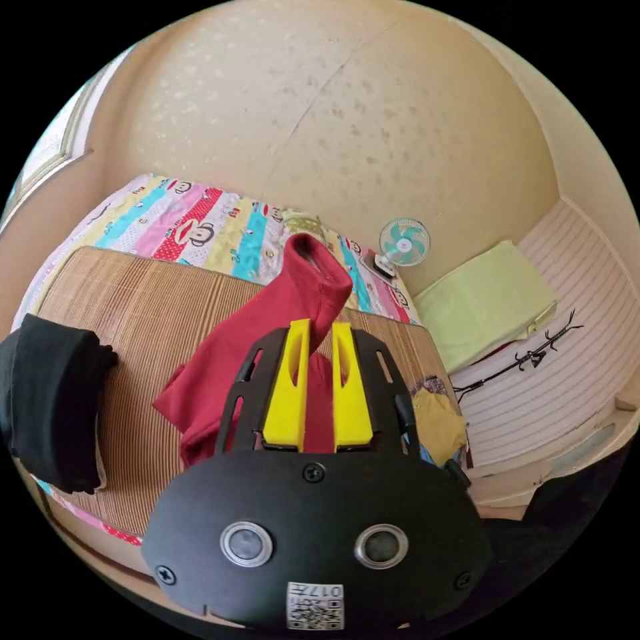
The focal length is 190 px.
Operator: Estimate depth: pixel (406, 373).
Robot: ~0.899 m
